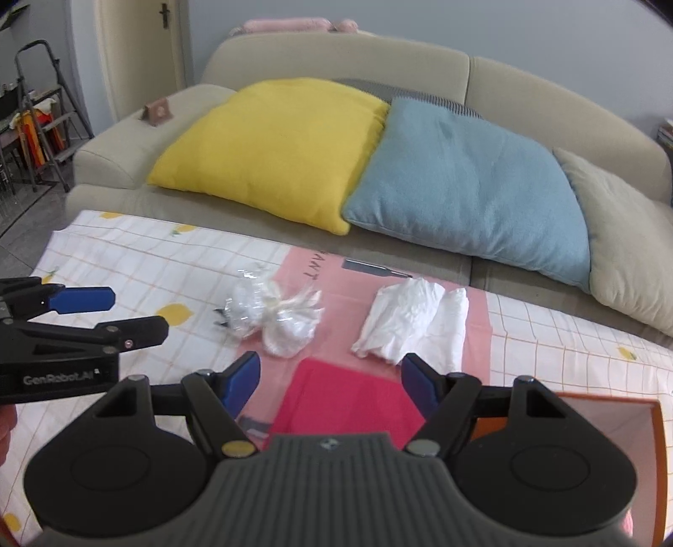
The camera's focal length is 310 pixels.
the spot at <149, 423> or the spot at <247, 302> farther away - the spot at <247, 302>
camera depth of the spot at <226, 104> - 0.598 metres
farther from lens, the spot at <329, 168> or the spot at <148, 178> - the spot at <148, 178>
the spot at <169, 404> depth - 0.079 metres
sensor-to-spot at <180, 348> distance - 0.346 metres
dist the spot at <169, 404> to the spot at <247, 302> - 0.257 metres
